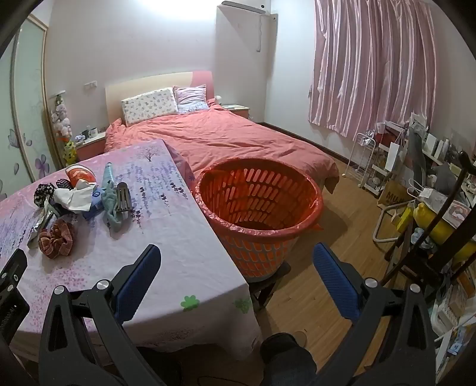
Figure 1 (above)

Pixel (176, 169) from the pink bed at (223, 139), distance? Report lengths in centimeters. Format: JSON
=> {"estimate_cm": 98.3}
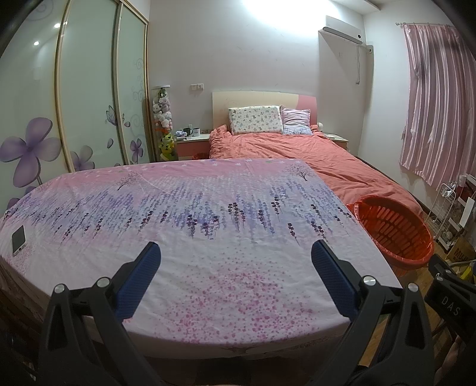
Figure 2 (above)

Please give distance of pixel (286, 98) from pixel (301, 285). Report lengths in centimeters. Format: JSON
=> {"estimate_cm": 250.8}
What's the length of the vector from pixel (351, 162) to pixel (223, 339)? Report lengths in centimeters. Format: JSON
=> {"estimate_cm": 168.9}
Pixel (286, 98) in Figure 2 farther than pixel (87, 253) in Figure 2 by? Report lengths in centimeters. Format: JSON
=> {"estimate_cm": 194.4}
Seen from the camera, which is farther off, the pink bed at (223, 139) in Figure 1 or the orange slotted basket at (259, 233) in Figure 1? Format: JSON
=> {"estimate": "pink bed"}
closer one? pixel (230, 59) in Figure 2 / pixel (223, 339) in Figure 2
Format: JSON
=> {"estimate": "pixel (223, 339) in Figure 2"}
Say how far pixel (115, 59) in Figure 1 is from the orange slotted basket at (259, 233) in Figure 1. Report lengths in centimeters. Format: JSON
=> {"estimate_cm": 256.0}
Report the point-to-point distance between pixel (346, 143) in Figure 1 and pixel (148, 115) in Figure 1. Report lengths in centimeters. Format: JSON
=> {"estimate_cm": 253.5}
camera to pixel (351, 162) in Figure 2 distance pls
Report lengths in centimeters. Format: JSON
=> {"estimate_cm": 140.3}
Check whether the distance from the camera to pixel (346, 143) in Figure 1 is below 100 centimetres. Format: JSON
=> {"estimate": false}
